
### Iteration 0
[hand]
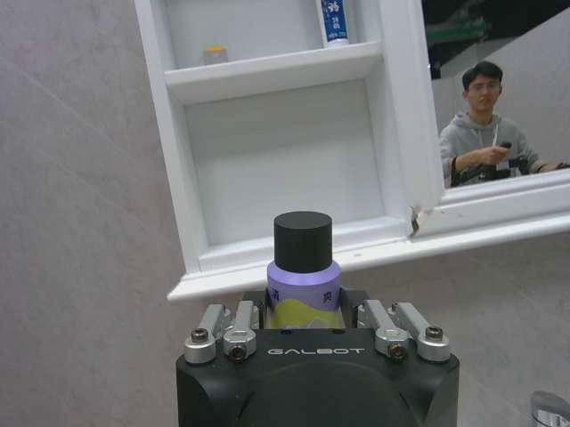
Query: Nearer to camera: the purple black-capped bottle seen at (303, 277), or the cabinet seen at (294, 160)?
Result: the purple black-capped bottle
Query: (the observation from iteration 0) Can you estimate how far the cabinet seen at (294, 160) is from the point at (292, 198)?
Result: about 57 mm

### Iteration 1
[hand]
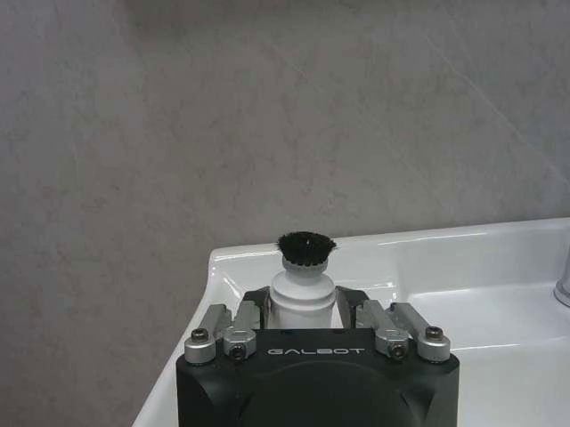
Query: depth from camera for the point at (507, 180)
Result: about 390 mm

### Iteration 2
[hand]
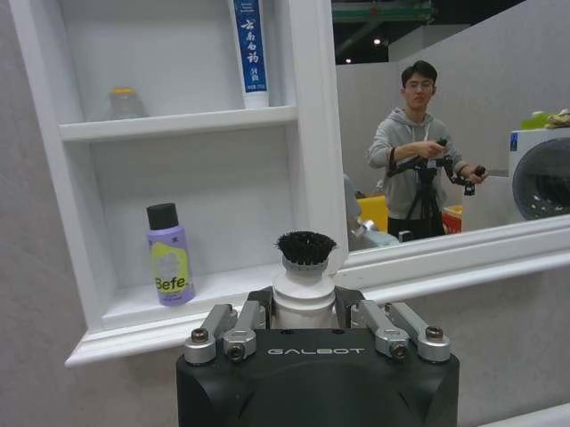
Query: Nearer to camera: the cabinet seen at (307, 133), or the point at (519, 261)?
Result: the cabinet seen at (307, 133)

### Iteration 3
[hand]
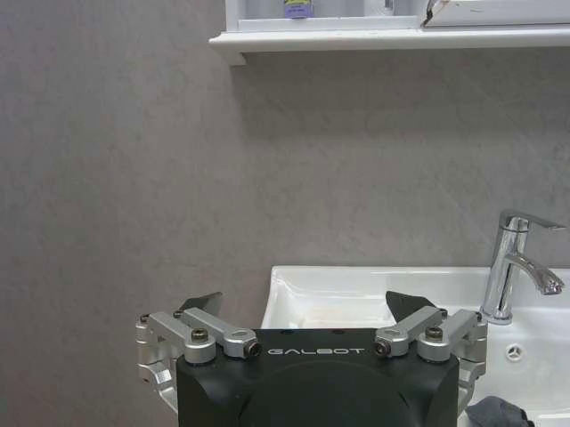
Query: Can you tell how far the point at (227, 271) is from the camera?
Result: about 684 mm
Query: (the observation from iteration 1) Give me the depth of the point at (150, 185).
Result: about 409 mm
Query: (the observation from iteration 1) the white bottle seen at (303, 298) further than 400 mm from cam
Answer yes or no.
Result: no
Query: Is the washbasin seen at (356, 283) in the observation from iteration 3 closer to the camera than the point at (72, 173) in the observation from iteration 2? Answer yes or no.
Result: no
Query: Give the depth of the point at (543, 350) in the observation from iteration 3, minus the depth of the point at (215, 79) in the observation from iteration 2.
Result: 117 mm
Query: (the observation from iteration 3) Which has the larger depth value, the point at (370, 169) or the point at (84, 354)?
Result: the point at (84, 354)
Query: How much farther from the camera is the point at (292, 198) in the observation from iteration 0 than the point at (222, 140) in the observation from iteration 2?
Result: 79 mm
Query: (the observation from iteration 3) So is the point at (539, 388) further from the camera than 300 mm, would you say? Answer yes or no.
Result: yes
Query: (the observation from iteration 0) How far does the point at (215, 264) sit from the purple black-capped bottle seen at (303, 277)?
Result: about 254 mm
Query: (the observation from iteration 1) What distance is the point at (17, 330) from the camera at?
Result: about 479 mm
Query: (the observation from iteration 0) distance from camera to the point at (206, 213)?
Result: about 511 mm
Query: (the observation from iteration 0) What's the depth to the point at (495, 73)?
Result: about 451 mm
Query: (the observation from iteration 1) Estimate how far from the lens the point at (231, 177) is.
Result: about 402 mm
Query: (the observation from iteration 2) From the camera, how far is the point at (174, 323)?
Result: about 380 mm
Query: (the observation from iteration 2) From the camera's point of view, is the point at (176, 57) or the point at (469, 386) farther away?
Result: the point at (469, 386)
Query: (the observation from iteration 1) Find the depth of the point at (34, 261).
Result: about 447 mm
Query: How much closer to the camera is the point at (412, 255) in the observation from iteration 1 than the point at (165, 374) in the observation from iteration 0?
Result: 144 mm
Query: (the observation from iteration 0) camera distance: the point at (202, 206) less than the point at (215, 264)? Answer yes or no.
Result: no
